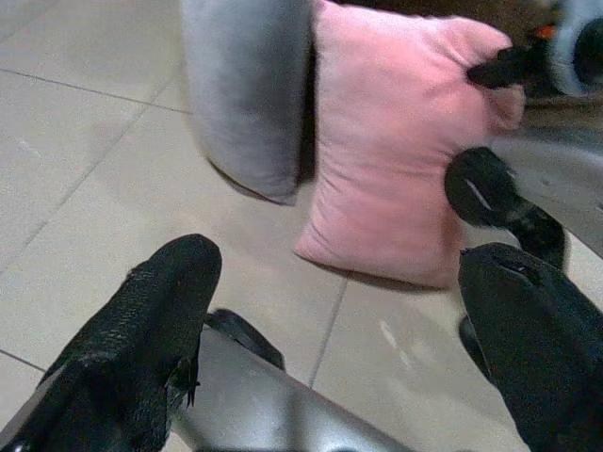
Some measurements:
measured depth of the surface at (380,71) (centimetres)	46.5
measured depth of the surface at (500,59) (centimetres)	38.6
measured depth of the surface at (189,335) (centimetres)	8.2
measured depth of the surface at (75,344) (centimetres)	6.0
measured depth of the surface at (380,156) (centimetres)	50.1
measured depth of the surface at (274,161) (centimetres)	66.5
